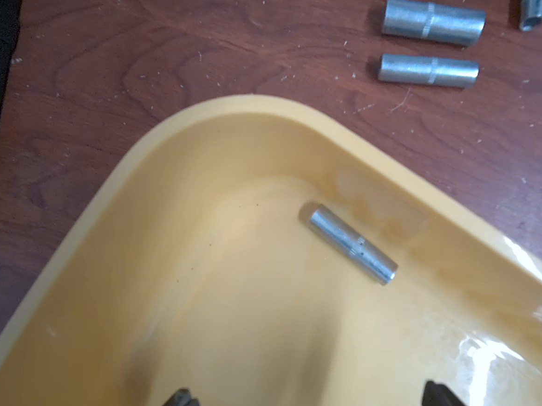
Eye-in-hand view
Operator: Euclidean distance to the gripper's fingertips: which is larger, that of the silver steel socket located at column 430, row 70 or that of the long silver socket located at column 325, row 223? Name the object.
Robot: The silver steel socket.
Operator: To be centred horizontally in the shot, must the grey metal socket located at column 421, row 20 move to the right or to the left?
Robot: Left.
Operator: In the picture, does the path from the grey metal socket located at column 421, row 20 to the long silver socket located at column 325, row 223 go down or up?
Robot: Down.
